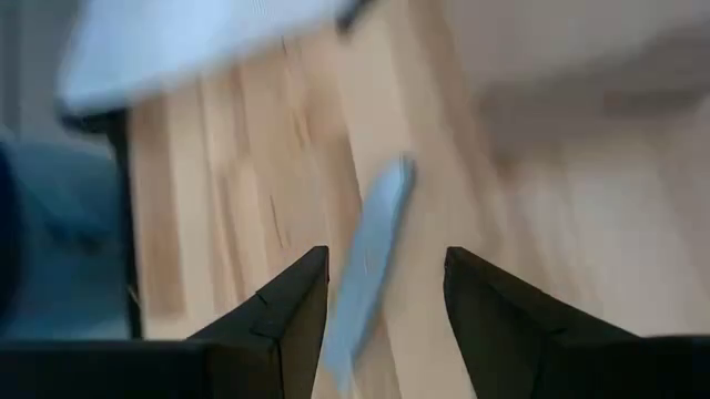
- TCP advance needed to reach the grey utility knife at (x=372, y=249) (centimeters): 13.3
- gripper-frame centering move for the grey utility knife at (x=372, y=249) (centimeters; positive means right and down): (0.2, 6.7)
